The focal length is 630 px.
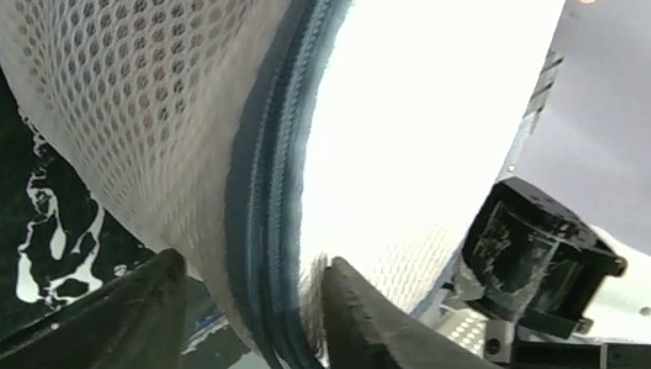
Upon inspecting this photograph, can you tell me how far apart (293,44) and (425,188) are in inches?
3.34

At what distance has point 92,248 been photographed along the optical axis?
0.834 ft

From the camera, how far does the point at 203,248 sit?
129 millimetres

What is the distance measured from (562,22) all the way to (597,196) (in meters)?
0.187

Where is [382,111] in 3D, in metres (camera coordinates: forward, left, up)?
(0.143, -0.012, 0.016)

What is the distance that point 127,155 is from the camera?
5.49 inches

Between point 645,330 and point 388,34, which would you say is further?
point 645,330

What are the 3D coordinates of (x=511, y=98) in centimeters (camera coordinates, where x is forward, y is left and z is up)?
(21.2, -6.0, 2.8)

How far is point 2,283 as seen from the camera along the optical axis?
22.4 centimetres

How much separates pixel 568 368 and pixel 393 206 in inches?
3.51

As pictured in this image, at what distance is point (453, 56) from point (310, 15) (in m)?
0.073

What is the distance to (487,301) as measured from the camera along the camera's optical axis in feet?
1.375

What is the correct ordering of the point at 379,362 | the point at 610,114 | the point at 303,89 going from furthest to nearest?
the point at 610,114, the point at 303,89, the point at 379,362

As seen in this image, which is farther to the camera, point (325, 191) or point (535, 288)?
point (535, 288)

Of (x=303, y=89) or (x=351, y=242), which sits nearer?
(x=303, y=89)

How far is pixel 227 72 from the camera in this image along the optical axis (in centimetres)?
11.7

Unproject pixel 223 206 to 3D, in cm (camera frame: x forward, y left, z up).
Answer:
(12.0, 2.0, -0.4)

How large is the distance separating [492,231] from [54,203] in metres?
0.288

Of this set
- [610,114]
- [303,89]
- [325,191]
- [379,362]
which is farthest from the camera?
[610,114]

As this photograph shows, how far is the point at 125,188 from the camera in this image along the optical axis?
14.5cm

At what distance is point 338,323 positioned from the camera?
11.3 centimetres

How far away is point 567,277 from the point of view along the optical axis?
16.21 inches

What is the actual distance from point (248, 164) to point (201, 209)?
0.063 ft
